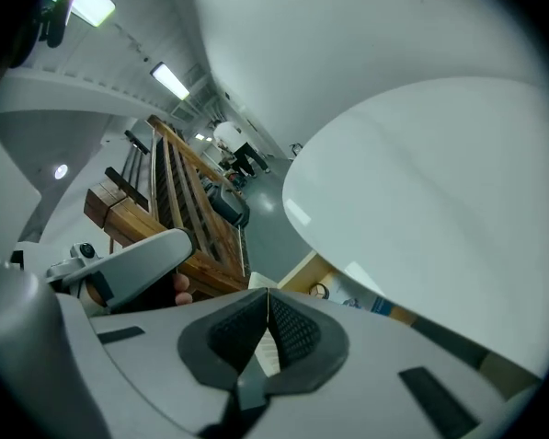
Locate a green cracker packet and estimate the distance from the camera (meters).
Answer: This photo doesn't show any green cracker packet.
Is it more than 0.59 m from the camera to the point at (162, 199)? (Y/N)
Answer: Y.
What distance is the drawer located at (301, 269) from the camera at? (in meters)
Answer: 0.29 m.
